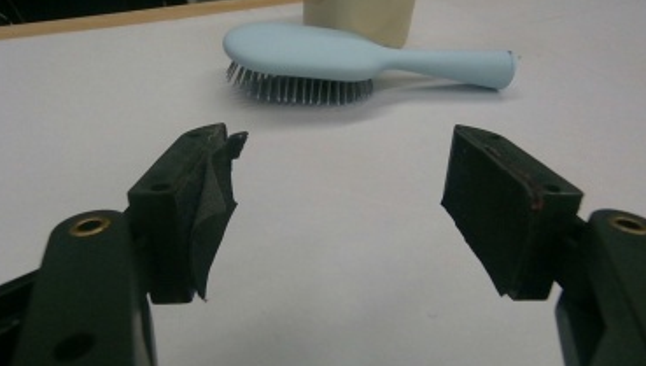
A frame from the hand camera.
Q1. What's the depth to the hairbrush at (335, 65) in centimetres?
A1. about 26.3 cm

Q2. i need the depth for pixel (286, 39)
Answer in centimetres.
A2. about 26.6 cm

Q3. Out of pixel (443, 32) and pixel (456, 335), which one is the farther away?
A3. pixel (443, 32)

Q4. What is the depth value of pixel (228, 333) in centimetres?
A4. about 16.0 cm

Q5. Say which is nearer to the lens: pixel (489, 321) or pixel (515, 98).
A5. pixel (489, 321)

Q6. Report the point-to-point distance between pixel (515, 98) and the hairbrush at (335, 65). Answer in centimetres.
A6. about 15.5 cm

Q7. Length of the straight line joining pixel (228, 333) and pixel (286, 39) in centimetres?
A7. about 19.6 cm

Q8. What's the camera's distance to pixel (559, 254) in centimetres?
A8. about 7.9 cm

